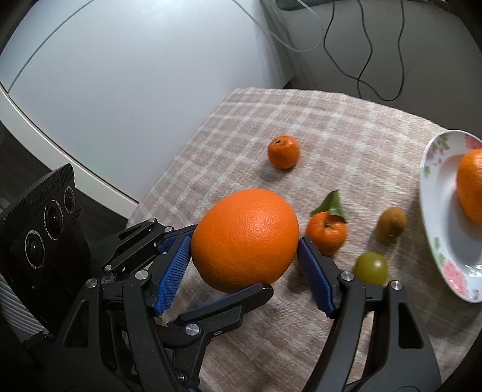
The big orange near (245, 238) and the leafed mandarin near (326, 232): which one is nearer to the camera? The big orange.
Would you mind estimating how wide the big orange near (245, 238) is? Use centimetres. 6.8 cm.
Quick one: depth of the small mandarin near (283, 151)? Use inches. 7.8 in.
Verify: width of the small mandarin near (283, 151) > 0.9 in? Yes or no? Yes.
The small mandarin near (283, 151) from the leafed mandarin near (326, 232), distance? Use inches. 4.1 in.
